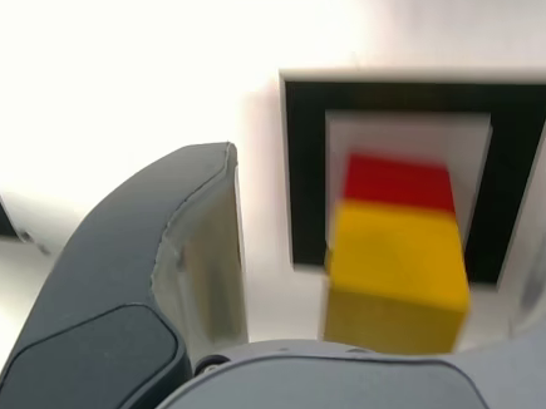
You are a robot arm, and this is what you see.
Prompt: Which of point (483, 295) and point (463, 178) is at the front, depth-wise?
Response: Point (463, 178).

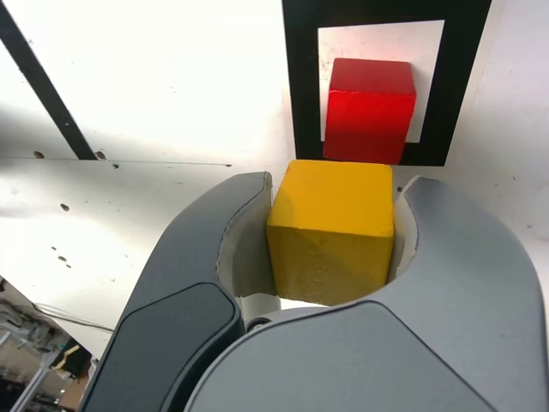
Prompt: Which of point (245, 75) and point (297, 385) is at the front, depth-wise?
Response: Point (297, 385).

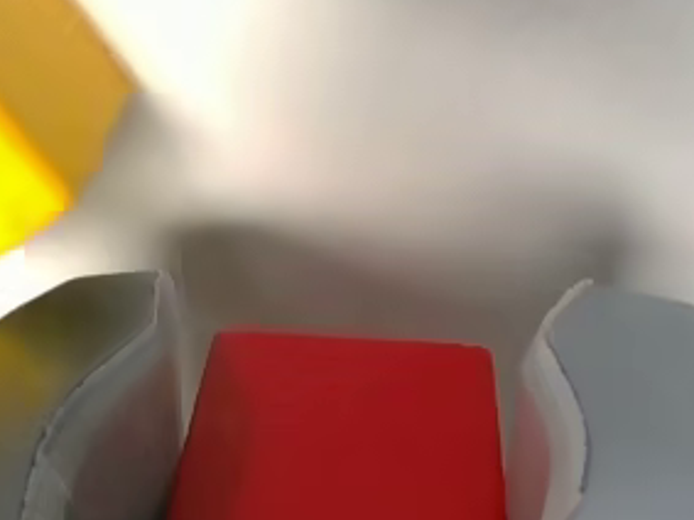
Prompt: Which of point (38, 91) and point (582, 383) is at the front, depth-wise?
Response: Point (582, 383).

